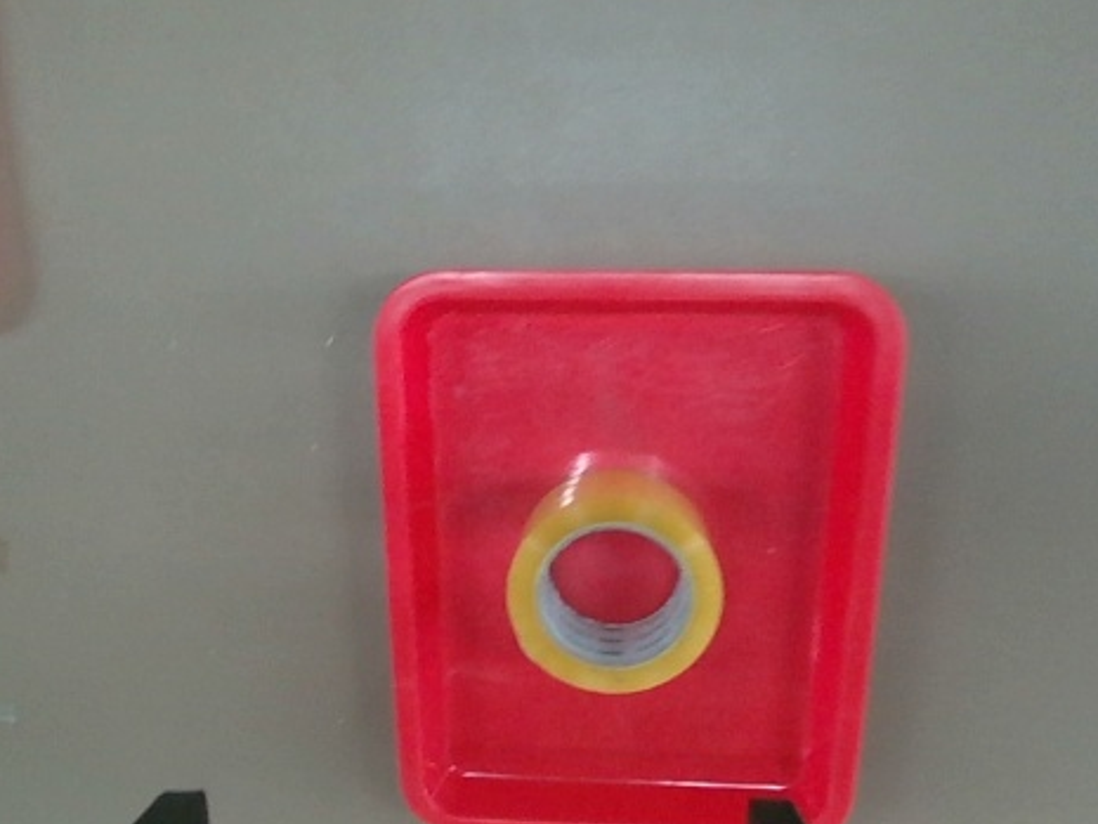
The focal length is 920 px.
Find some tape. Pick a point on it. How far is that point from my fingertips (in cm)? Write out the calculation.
Where the fingertips would meet: pixel (486, 820), depth ≈ 16.4 cm
Tape: pixel (596, 655), depth ≈ 49.6 cm
Ahead = object depth − fingertip depth = 49.6 − 16.4 = 33.2 cm
Right of the fingertips ≈ 3.7 cm
Down from the fingertips ≈ 3.1 cm
Straight-line distance = √(ahead² + right² + down²) = √(33.2² + 3.7² + 3.1²) = 33.5 cm
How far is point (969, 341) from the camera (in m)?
0.471
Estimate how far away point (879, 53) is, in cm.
43.5
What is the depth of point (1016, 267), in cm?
45.9
